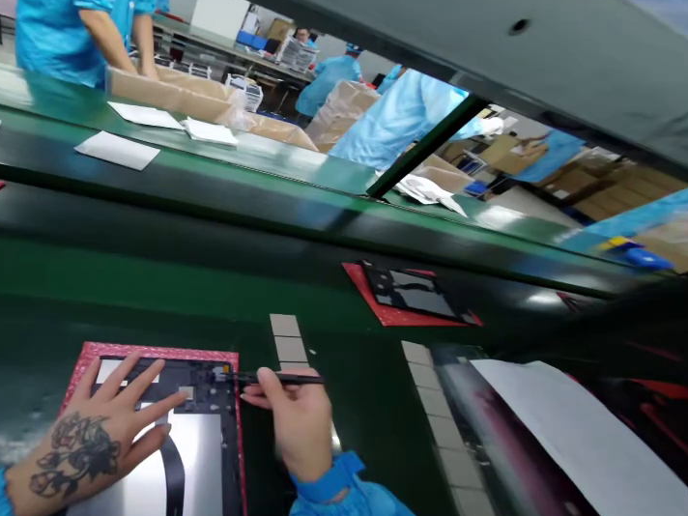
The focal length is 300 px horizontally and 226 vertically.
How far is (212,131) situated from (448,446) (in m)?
1.161

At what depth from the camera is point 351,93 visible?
3320 mm

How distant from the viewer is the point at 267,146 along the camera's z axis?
118.9 cm

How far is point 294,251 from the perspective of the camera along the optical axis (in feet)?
2.135

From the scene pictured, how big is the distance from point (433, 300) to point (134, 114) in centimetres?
111.5

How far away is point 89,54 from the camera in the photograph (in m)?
0.875

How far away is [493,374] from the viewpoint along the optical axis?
2.145 feet

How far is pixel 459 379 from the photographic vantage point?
2.108 feet

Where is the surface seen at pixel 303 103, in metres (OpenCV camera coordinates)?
(-0.554, -2.863, 4.288)

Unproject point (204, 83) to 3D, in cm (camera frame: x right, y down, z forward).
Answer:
(-61.1, -108.1, 125.4)

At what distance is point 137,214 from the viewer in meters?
0.462

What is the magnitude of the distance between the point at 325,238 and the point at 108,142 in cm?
62.8

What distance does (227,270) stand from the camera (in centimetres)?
49.7

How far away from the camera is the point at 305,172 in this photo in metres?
1.513

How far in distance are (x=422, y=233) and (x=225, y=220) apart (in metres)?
1.056

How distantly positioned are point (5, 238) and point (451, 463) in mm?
749

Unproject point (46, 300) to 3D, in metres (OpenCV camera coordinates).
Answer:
(-0.387, 0.079, 0.293)
